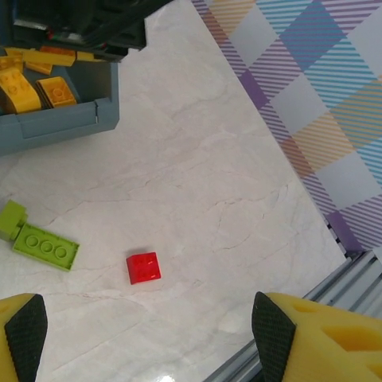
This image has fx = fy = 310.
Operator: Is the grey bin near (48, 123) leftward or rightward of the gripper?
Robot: Left
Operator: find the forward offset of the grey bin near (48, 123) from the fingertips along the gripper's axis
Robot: Approx. 0.270 m
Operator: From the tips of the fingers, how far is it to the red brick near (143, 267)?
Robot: Approx. 0.271 m
